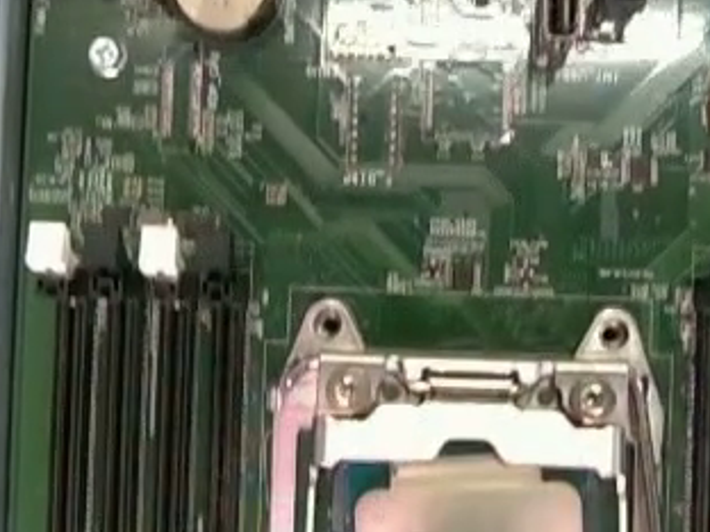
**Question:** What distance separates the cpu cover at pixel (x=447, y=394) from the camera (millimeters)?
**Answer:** Estimated at 170 millimeters.

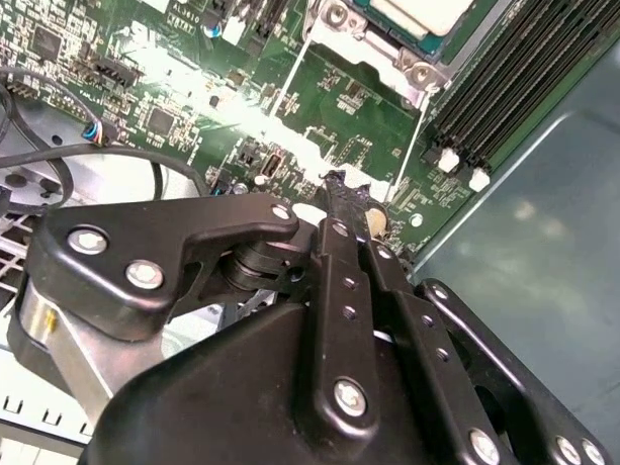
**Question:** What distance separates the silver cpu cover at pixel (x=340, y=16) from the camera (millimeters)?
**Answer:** Estimated at 169 millimeters.

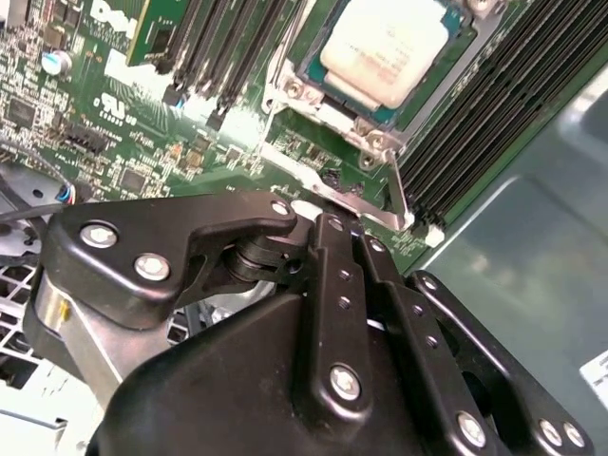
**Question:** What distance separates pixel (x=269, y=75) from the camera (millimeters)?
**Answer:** Estimated at 169 millimeters.

